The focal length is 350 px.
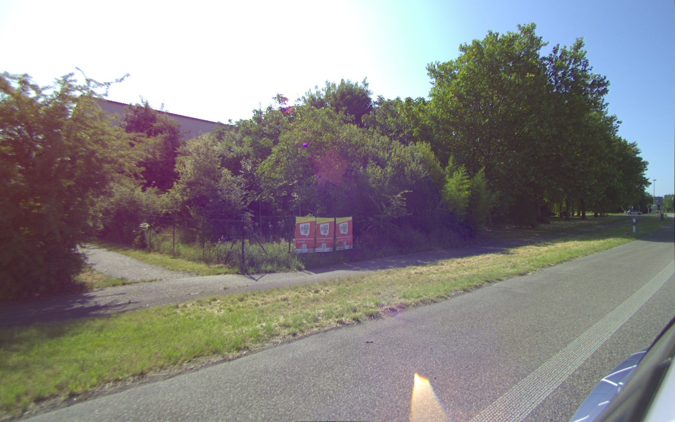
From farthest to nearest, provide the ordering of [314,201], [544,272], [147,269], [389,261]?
[314,201], [389,261], [147,269], [544,272]

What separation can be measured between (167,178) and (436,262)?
22.6 metres

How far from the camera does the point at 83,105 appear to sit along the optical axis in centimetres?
795

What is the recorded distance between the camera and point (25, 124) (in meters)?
6.80

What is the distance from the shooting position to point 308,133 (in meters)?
15.7

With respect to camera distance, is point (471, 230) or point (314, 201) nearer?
point (314, 201)

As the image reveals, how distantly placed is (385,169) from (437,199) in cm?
358

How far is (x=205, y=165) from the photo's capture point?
1919 cm

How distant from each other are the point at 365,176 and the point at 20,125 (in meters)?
11.5

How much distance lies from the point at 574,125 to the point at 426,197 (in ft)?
49.6

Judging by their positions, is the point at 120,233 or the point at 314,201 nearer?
the point at 314,201

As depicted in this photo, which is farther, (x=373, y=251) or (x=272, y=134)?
(x=272, y=134)

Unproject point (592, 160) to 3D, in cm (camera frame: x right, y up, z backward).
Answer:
(1955, 333, -2624)

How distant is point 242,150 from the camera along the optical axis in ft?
72.4

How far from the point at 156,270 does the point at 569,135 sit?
26.4 meters

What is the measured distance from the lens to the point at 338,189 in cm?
1544

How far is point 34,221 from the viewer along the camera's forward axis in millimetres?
7014

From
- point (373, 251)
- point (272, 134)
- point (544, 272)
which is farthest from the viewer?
point (272, 134)

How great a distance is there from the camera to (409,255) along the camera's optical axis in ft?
47.4

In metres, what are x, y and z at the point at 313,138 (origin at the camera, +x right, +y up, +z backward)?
(-0.96, 3.16, -16.63)

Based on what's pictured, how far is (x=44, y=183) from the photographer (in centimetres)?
697

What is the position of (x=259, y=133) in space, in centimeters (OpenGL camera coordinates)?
(-498, 477, -2363)

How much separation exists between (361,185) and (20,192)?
1263 centimetres
